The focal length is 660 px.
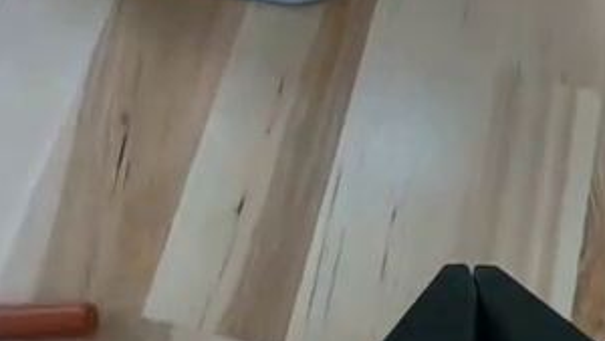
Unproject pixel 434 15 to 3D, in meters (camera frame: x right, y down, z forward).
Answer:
(0.048, -0.056, 0.234)

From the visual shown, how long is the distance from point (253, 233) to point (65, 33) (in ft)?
0.309

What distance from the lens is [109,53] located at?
234mm

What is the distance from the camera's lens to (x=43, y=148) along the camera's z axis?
225 mm

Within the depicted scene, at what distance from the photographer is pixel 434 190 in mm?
214

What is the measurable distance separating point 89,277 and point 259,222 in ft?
0.173

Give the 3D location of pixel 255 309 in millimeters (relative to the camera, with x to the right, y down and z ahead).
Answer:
(-14, 43, 205)

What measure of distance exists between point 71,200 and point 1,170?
0.96 inches

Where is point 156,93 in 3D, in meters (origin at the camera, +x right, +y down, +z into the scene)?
(-0.047, -0.025, 0.229)

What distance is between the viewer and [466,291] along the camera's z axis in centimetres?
9.1

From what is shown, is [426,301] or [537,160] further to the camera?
[537,160]

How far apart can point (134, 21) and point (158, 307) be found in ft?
0.322

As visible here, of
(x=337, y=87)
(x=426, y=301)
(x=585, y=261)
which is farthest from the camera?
(x=337, y=87)

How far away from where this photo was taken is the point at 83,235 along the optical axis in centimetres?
21.5

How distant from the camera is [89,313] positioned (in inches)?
7.97

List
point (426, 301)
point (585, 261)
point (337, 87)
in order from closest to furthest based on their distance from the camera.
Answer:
1. point (426, 301)
2. point (585, 261)
3. point (337, 87)

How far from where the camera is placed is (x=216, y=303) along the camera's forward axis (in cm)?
20.6

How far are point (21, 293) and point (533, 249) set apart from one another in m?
0.159

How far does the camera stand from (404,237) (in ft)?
0.687

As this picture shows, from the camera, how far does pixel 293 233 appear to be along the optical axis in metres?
0.212

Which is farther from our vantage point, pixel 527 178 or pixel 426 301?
pixel 527 178

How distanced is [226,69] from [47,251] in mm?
80
